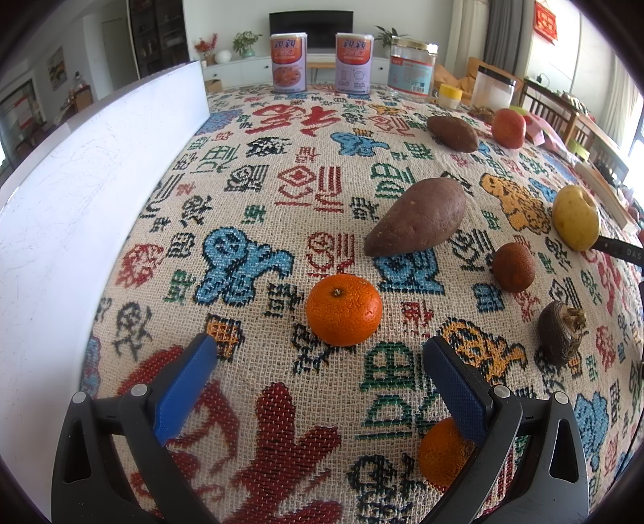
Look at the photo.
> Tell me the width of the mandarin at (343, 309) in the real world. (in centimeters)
Roughly 3.3 cm
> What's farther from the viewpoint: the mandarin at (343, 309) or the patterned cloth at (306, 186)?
The patterned cloth
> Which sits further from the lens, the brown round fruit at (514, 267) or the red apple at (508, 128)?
The red apple
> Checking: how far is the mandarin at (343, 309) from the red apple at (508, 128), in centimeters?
Roughly 38.4 cm
